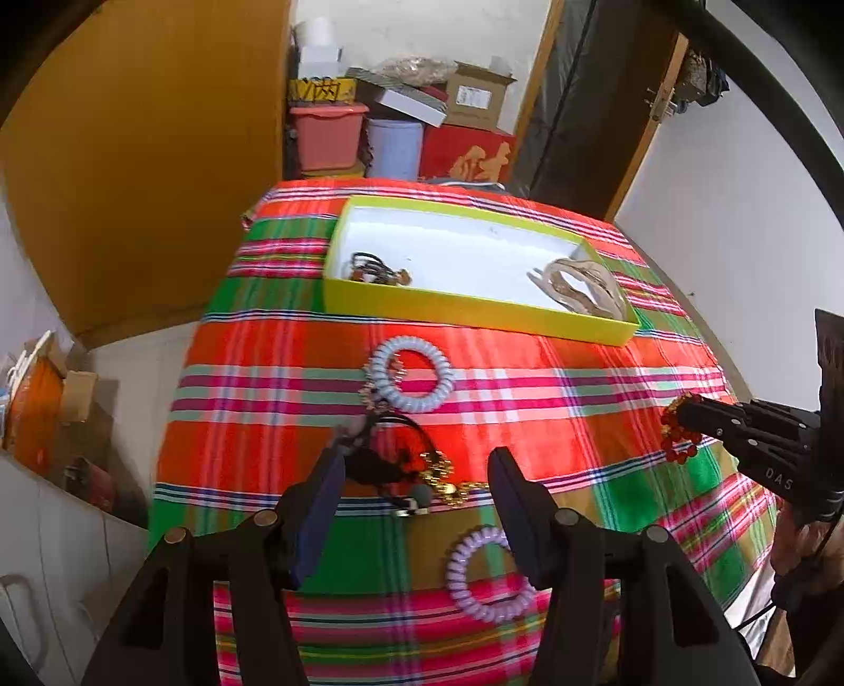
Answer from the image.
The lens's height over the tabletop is 17.4 cm.
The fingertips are 5.0 cm off the tabletop.
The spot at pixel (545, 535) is 9.9 cm above the tabletop.
